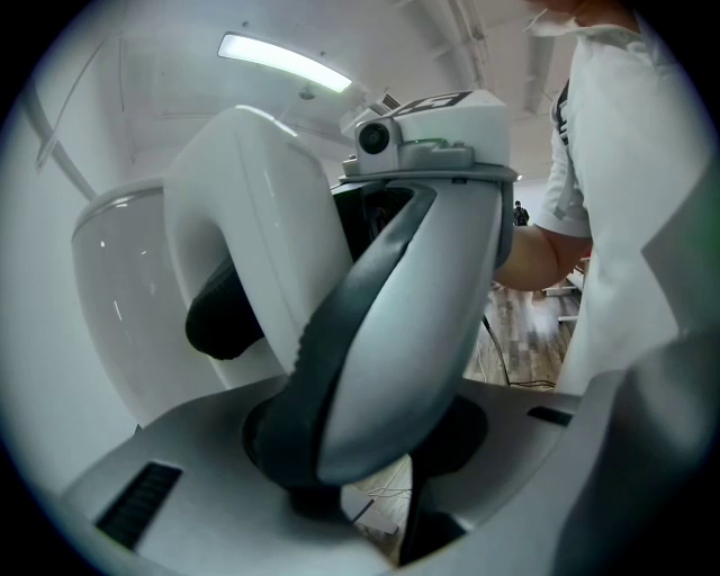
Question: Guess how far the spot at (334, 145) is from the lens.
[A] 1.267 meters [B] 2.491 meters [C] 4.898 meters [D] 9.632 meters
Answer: B

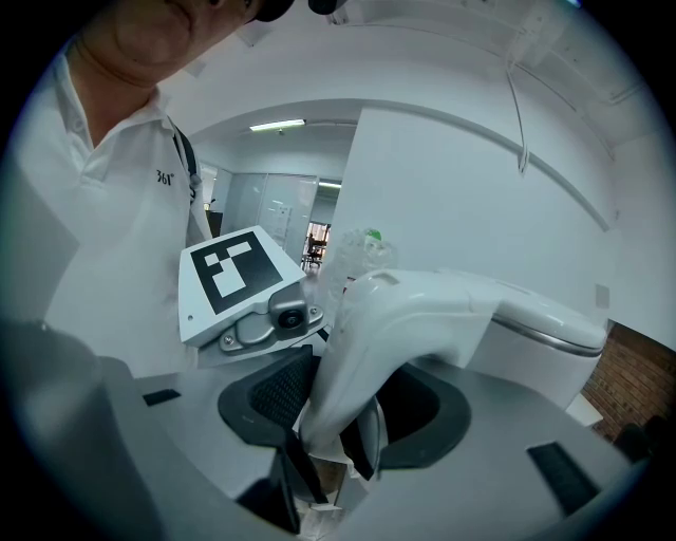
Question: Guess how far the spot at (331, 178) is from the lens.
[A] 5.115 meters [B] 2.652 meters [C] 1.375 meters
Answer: B

